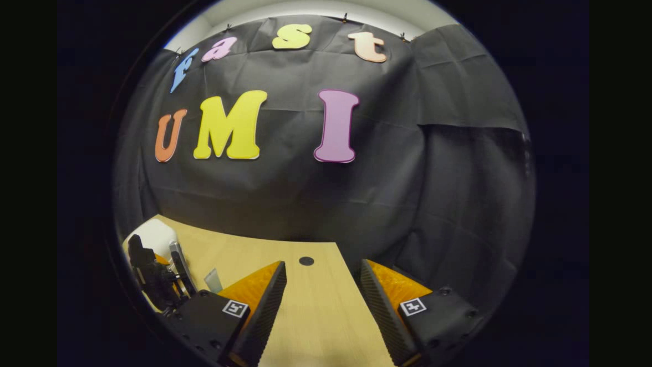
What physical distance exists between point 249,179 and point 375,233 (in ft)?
2.064

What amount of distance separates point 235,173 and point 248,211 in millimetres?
186

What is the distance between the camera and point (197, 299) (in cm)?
5.7

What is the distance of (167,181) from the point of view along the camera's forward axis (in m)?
0.637

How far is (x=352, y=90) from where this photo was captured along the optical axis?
708mm

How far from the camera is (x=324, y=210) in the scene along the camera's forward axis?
76.1 centimetres

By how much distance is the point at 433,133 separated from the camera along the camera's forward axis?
76.9cm

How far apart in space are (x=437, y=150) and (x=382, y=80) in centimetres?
45.5

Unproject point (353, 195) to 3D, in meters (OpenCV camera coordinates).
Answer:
(0.121, 0.057, 0.775)

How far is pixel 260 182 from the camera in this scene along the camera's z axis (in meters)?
0.695

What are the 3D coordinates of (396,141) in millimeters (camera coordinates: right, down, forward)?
(326, -225, 787)

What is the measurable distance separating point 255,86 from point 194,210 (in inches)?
26.76

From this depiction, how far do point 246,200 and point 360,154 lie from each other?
52.1 centimetres

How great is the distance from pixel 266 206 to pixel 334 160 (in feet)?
1.143

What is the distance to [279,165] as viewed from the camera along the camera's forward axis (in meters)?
0.699

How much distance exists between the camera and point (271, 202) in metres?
0.720

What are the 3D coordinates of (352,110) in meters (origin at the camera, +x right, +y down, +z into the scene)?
(0.115, -0.355, 0.722)

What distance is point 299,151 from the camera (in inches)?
27.83
